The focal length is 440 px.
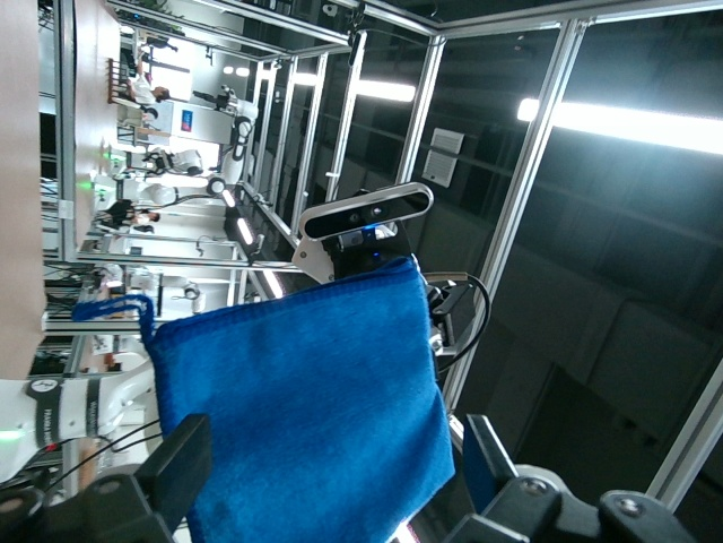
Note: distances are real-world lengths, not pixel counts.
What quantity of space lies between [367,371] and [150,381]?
82.5 centimetres

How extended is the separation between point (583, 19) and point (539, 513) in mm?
1150

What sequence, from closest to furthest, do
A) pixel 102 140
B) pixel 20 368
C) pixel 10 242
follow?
1. pixel 10 242
2. pixel 20 368
3. pixel 102 140

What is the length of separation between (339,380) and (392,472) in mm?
51

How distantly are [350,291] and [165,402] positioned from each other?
0.091 meters

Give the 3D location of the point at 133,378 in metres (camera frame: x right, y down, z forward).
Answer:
(-0.463, 0.204, 0.870)

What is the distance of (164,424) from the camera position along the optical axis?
165 mm

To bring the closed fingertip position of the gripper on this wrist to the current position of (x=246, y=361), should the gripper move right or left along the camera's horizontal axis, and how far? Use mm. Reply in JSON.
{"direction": "left", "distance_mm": 39}

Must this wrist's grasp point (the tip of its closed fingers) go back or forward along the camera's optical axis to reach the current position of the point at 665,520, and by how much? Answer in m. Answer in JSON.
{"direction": "back", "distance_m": 0.072}

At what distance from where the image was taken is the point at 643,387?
7.596 ft

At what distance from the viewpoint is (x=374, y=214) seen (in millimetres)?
367

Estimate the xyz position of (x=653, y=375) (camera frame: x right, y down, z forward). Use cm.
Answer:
(150.8, 51.5, 226.8)

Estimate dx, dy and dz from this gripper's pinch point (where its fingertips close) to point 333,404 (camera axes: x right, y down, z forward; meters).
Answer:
(-0.004, -0.005, 0.031)

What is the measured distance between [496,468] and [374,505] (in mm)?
102

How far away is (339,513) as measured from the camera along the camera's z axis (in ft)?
0.621

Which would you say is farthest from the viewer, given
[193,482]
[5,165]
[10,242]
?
[10,242]

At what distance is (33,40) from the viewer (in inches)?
39.86

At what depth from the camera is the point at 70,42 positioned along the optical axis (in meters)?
1.629

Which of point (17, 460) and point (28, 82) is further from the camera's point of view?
point (28, 82)

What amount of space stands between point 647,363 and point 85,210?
295.5cm

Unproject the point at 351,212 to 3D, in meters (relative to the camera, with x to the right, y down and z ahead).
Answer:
(-0.011, -0.053, 0.363)

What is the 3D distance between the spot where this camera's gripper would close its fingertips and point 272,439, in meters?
0.033

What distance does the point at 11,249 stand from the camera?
0.961 meters

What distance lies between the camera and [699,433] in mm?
711

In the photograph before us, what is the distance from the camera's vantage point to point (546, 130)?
103.8cm

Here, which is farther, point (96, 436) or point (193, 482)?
point (96, 436)

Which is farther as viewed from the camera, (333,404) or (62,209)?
(62,209)
